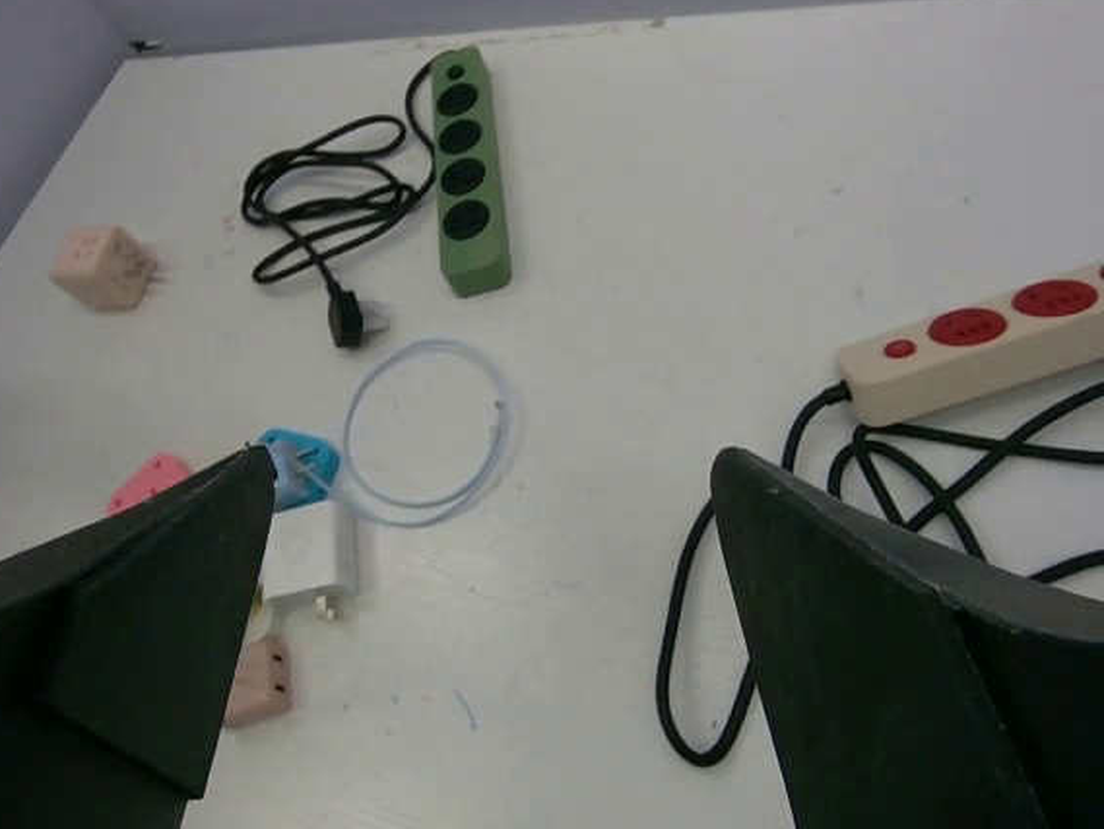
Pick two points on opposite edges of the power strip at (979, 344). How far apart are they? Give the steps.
True size ≈ 4.8 cm
Edges: (968, 308), (994, 391)
Apparent size = √((994 − 968)² + (391 − 308)²) = 87 px
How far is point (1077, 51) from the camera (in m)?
0.50
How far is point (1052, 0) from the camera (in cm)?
52.4
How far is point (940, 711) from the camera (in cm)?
7.3
